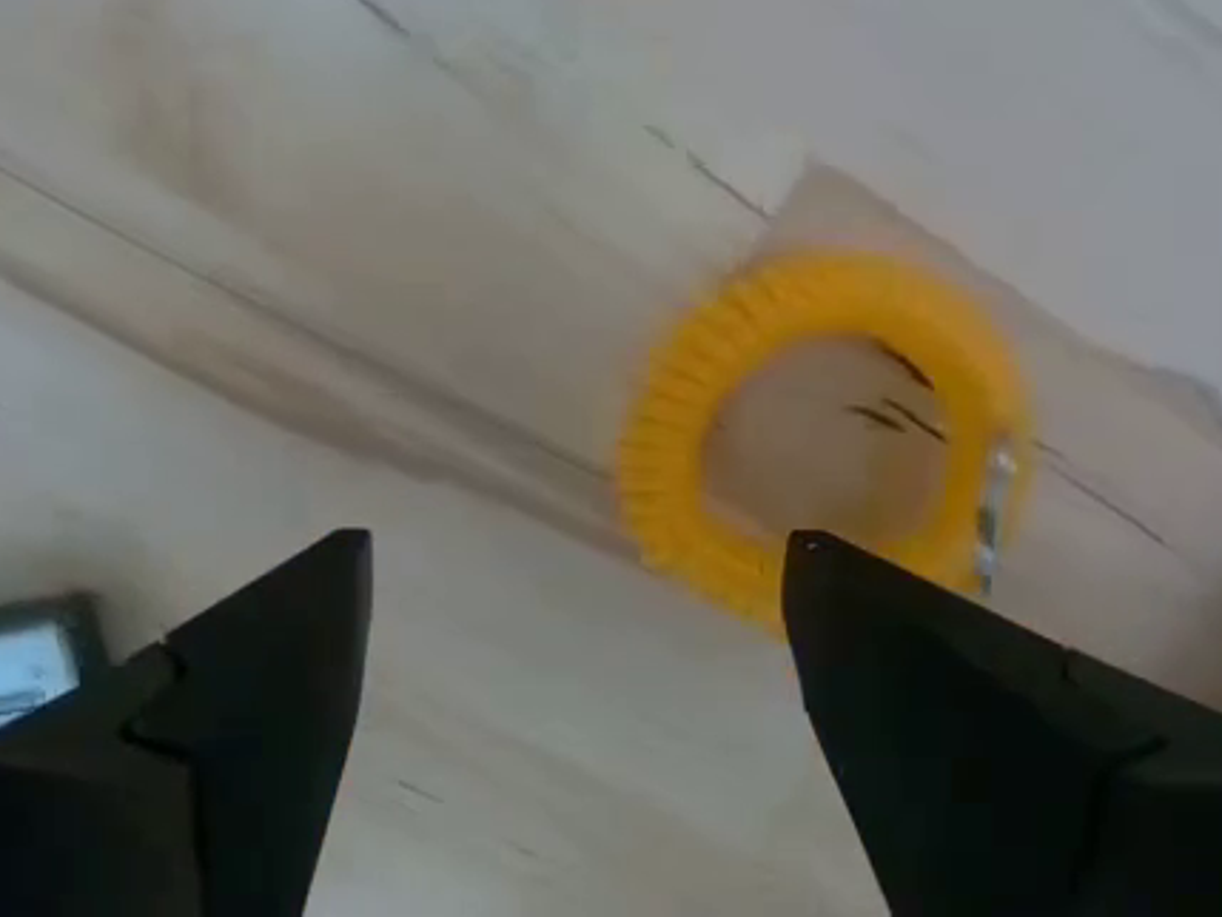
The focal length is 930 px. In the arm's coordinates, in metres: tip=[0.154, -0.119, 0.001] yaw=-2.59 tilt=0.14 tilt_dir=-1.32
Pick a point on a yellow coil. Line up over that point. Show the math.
Yellow coil: at (821, 294)
Spot straight below the gripper: (562, 514)
Offset right in the picture: about 0.032 m
Offset up in the picture: about 0.031 m
Picture right, in the arm's axes = (cos(yaw), sin(yaw)) = (cos(-2.59), sin(-2.59)) = (-0.852, -0.524)
Picture up, in the arm's axes = (-sin(yaw), cos(yaw)) = (0.524, -0.852)
Move = offset right * picture right + offset up * picture up = 0.032 * (-0.852, -0.524) + 0.031 * (0.524, -0.852) = (-0.011, -0.043) m
Goal = tip + move = (0.154, -0.119) + (-0.011, -0.043) = (0.143, -0.162) m
Length of the move = sqrt((-0.011)^2 + (-0.043)^2) = 0.044 m
Lined up already (within 0.02 m)? 0.044 >= 0.02, so no
